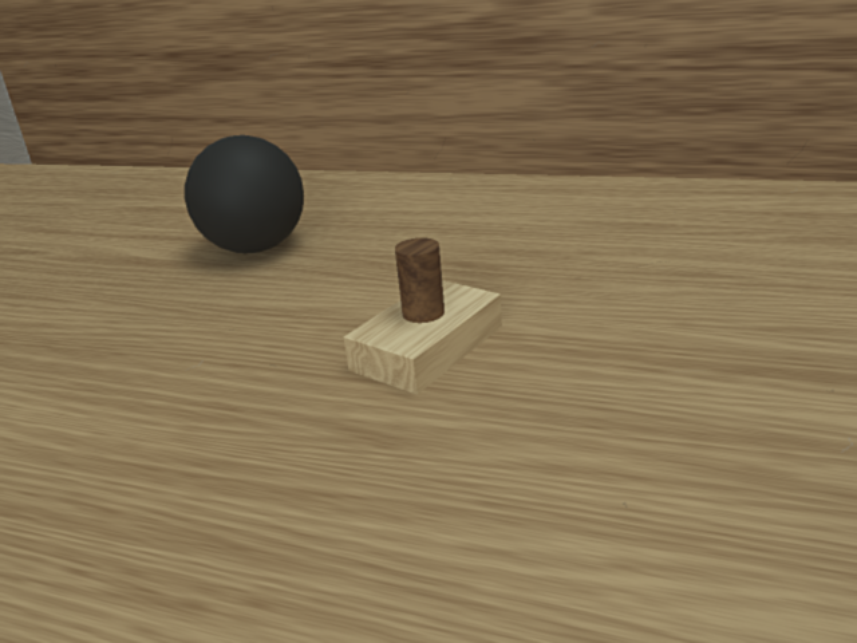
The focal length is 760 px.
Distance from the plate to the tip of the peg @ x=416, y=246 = 31 millimetres
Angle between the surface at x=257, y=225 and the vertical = 15 degrees
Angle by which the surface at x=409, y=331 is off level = 0 degrees
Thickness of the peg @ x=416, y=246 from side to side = 18 millimetres
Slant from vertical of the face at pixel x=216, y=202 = 12 degrees
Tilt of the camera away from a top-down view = 62 degrees
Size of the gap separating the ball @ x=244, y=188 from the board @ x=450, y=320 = 111 millimetres
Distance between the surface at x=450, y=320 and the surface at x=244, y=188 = 155 millimetres
